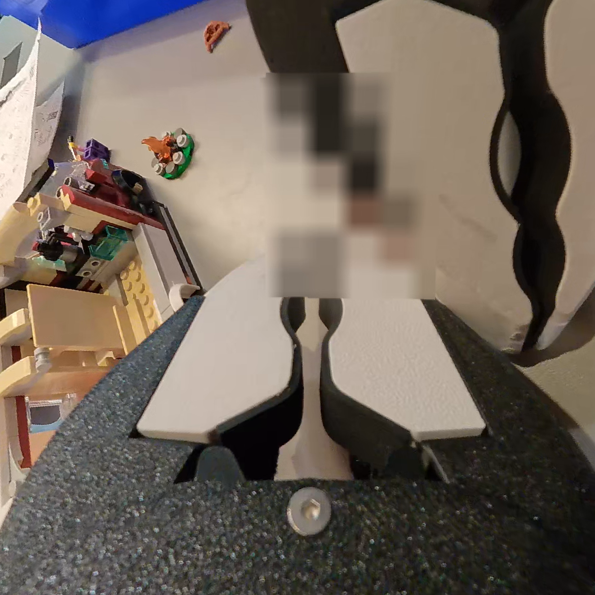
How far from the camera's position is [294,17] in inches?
2.34

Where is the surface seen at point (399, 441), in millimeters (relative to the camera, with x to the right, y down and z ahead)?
(19, 24, 66)

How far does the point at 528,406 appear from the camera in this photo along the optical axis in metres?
0.068

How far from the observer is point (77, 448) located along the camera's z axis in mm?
66

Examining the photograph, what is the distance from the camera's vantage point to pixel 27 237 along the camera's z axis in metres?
0.177

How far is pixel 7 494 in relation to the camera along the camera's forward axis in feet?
0.445

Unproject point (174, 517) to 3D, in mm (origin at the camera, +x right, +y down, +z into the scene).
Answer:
(-16, 29, 53)

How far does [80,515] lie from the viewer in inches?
2.27

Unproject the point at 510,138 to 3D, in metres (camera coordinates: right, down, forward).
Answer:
(0.065, -0.048, 0.101)

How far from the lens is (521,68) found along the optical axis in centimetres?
6.7

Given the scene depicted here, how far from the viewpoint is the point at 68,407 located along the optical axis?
0.562 feet

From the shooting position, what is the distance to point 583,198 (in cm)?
7.2

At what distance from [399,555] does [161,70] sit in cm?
31.3
